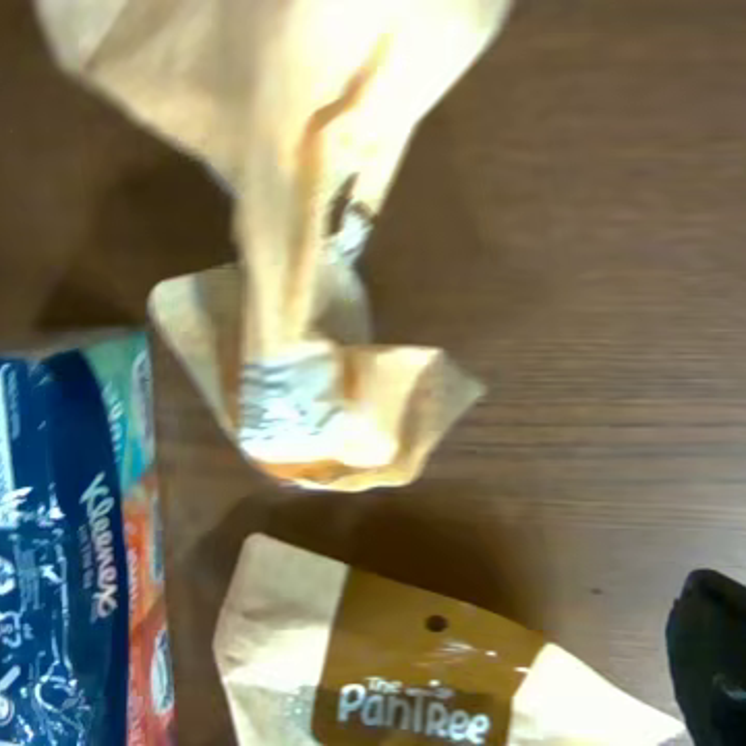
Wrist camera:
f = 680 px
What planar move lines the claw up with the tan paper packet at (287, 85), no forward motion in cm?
left by 1.6 / up by 6.2

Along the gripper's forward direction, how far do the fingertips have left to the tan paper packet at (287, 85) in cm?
13.1

